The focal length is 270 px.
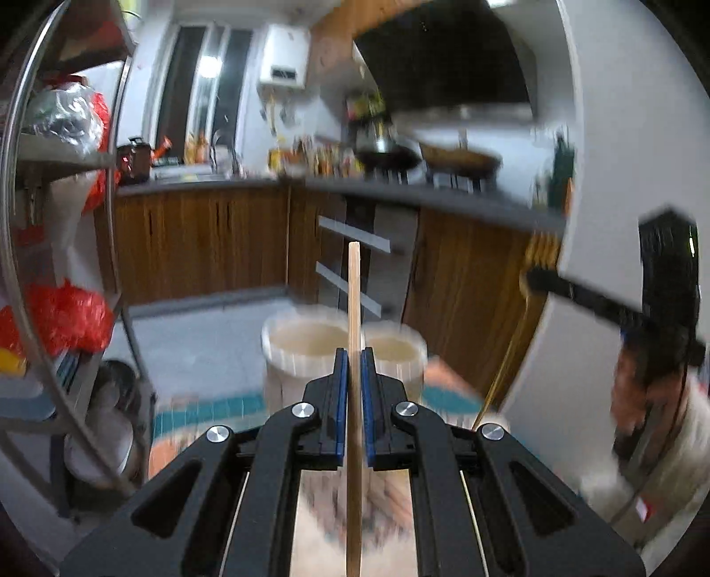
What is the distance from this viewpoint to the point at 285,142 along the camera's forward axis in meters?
1.83

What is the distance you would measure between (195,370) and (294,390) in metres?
1.11

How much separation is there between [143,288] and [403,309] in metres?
1.43

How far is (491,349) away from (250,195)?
1417mm

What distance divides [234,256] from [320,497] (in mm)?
1512

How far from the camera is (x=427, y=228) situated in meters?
0.70

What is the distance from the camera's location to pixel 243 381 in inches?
41.08

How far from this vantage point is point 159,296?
132.8cm

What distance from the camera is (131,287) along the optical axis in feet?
3.95

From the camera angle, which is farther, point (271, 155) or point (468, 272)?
point (271, 155)

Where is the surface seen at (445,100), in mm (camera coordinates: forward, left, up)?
(1023, -451, 917)

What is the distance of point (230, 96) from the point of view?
1.60 metres

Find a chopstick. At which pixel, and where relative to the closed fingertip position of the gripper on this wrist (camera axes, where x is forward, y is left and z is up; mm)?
(354, 302), offset (12, -2, 29)

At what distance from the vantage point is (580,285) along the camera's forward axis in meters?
0.15

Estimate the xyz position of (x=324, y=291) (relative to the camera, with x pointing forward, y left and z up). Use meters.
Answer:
(1.289, 0.129, 0.000)

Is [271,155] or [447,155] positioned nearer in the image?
[447,155]

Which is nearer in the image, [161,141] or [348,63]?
[348,63]

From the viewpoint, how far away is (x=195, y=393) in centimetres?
91.9
